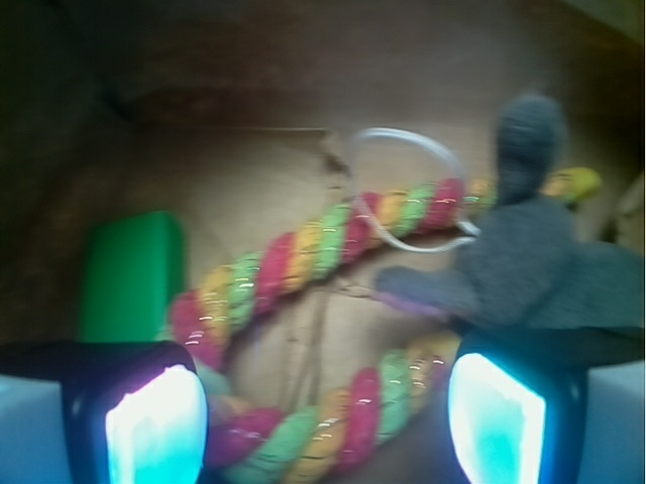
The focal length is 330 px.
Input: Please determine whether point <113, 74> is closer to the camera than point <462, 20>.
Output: No
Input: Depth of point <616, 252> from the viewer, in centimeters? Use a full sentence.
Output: From where the picture was taken, point <616, 252> is about 8.9 cm away.
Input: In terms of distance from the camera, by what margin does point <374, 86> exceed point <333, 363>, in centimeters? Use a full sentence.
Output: The depth of point <374, 86> exceeds that of point <333, 363> by 2.5 cm.
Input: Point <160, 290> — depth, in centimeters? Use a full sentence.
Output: Along the camera's viewing axis, point <160, 290> is 11.8 cm out.
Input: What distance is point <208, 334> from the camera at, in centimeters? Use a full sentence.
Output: The distance between the lens and point <208, 334> is 11.0 cm.
